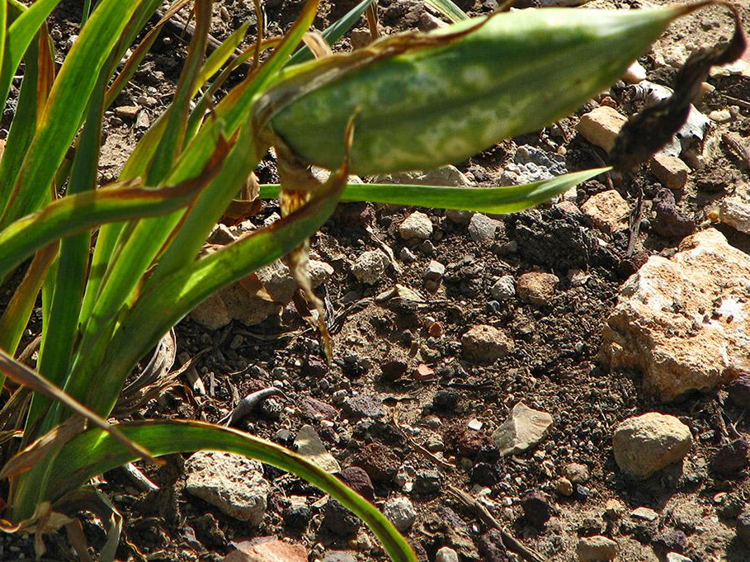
As far as I can tell, the green seed pod is 0.244 metres from the camera.
Looking at the spot at pixel (331, 384) and the spot at pixel (327, 139), the camera sits closer to the spot at pixel (327, 139).
The spot at pixel (558, 216) sits 0.395 metres from the camera.
The distance from the spot at pixel (558, 216) to the spot at pixel (588, 275) is 0.018 metres.
